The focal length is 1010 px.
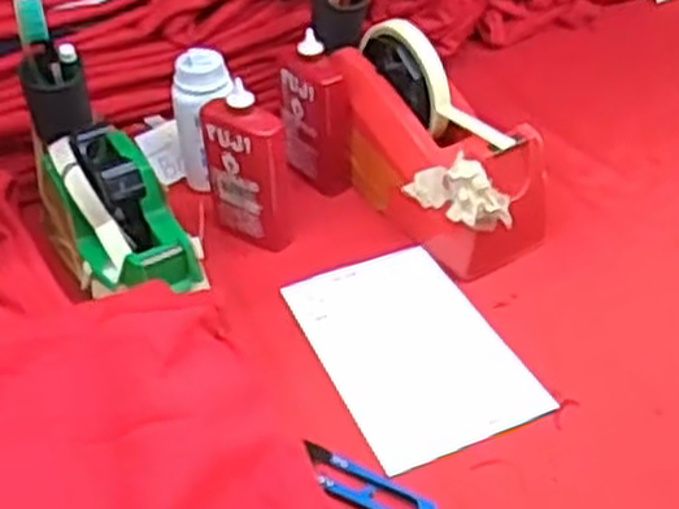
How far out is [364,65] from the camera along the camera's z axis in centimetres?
70.4

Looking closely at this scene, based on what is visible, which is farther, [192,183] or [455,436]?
[192,183]

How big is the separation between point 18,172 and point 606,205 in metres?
0.415

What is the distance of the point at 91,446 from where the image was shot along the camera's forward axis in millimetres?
462

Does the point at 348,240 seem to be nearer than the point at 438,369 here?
No

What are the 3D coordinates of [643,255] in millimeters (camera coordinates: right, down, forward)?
(211, 0, 686)

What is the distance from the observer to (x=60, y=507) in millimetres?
442

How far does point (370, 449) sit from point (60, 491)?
0.593 ft

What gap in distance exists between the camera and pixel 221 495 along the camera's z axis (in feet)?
1.447

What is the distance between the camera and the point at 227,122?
0.648 metres

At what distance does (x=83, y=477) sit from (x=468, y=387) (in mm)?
241

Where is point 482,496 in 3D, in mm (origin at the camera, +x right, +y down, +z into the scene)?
(77, 131, 539)

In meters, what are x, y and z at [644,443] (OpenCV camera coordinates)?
(0.173, 0.107, 0.558)

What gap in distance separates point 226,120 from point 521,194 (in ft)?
0.638

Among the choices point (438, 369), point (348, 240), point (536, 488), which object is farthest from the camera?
point (348, 240)

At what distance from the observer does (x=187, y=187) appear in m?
0.754

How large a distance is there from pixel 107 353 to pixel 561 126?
43.9 centimetres

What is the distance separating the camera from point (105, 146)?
677 mm

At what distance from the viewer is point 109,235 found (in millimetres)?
631

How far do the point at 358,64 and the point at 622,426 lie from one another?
308 millimetres

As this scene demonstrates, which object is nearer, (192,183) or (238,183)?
(238,183)

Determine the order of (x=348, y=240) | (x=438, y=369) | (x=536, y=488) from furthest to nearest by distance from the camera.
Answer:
(x=348, y=240)
(x=438, y=369)
(x=536, y=488)

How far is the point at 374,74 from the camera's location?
69.8 centimetres
